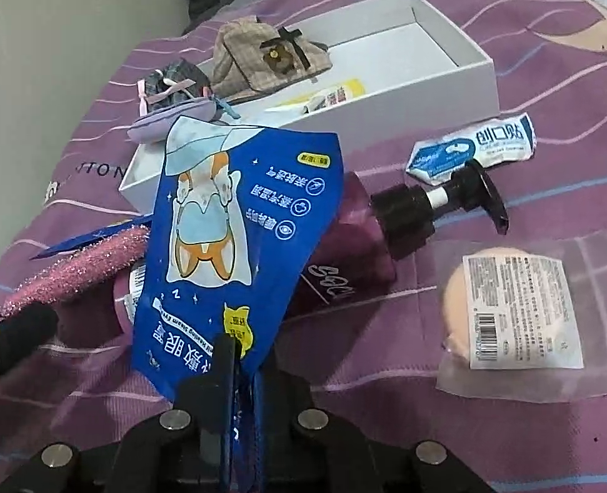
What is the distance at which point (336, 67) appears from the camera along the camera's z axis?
32.3cm

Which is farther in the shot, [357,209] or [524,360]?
[357,209]

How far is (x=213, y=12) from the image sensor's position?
29.16 inches

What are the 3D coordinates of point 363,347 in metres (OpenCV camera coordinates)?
(0.026, 0.041, 0.154)

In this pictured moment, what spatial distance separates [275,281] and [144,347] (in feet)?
0.24

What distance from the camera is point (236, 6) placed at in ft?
1.92

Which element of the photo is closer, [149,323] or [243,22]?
[149,323]

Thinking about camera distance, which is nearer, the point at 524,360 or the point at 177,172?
the point at 524,360

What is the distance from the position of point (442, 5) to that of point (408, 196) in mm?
270

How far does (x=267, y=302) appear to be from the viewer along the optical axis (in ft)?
0.37

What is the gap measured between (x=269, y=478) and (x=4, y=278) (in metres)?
0.30

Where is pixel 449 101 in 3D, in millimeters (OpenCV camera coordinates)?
(89, -83, 203)

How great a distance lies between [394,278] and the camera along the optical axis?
0.17 metres

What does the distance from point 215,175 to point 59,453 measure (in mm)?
103

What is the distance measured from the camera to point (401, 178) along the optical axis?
201 millimetres

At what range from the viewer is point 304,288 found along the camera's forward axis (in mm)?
166

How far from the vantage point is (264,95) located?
0.34 m

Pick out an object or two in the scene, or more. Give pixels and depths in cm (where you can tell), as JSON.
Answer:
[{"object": "bedspread", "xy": [544, 480]}, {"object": "glossy blue eye-mask packet", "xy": [231, 232], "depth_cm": 12.5}]
